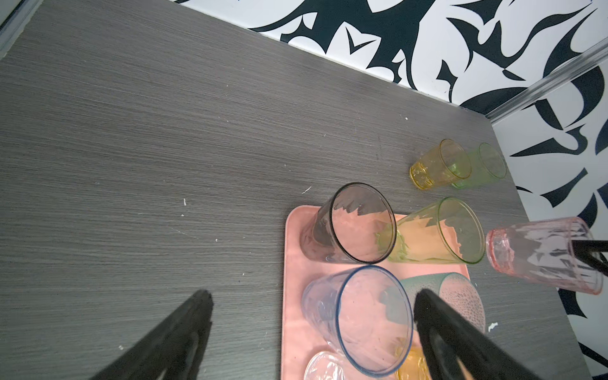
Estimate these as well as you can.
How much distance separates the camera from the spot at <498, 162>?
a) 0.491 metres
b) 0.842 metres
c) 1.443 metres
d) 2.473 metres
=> a) 0.491 metres
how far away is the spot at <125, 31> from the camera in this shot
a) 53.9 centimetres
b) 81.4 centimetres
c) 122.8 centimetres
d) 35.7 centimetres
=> d) 35.7 centimetres
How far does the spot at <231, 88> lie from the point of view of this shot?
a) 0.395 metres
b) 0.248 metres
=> a) 0.395 metres
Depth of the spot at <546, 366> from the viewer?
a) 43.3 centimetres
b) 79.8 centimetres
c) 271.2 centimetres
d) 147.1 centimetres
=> a) 43.3 centimetres
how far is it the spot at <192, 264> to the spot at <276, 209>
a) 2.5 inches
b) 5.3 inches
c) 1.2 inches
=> b) 5.3 inches
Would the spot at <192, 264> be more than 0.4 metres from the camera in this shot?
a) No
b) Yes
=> a) No
